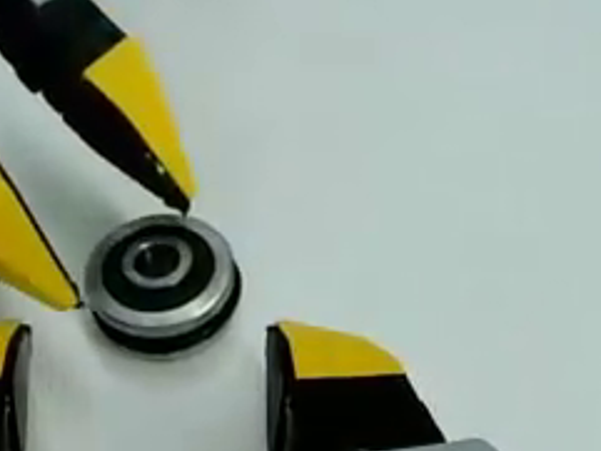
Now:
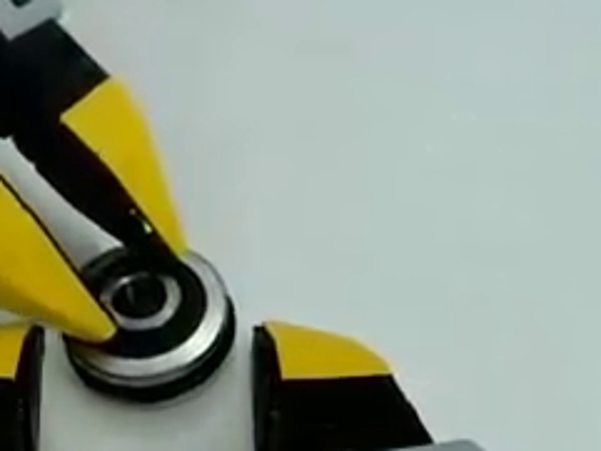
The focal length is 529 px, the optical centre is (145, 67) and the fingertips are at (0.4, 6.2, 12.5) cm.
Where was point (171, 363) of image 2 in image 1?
[182, 317]
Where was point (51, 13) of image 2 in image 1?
out of view
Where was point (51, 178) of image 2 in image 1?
[75, 126]
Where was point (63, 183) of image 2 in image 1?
[86, 130]
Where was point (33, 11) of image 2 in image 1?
out of view
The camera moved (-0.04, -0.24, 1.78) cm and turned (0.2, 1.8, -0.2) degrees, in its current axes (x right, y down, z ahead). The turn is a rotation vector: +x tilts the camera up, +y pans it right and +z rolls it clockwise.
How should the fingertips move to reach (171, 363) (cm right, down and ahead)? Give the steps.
Same point in image 1: (182, 317)
Lens distortion: too large to triangulate
Depth ~ 10.4 cm
Right of the camera ~ 0.6 cm
Down from the camera ~ 6.6 cm
From the fingertips = (right, down, depth) - fingertips = (0.6, 6.6, 10.4) - (0.4, 6.2, 12.5) = (0.2, 0.4, -2.1) cm
Between the fingers? yes
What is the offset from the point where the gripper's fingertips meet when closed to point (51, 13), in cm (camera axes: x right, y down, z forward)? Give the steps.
Same point in image 1: out of view, so can't triangulate
Depth ~ 13.6 cm
Right of the camera = (x - centre x) * depth / focal length = (51 - 145) * 13.6 / 529 = -2.4 cm
Down from the camera = (y - centre y) * depth / focal length = (13 - 67) * 13.6 / 529 = -1.4 cm
From the fingertips = (right, down, depth) - fingertips = (-2.4, -1.4, 13.6) - (0.4, 6.2, 12.5) = (-2.8, -7.6, 1.1) cm
Between the fingers? no
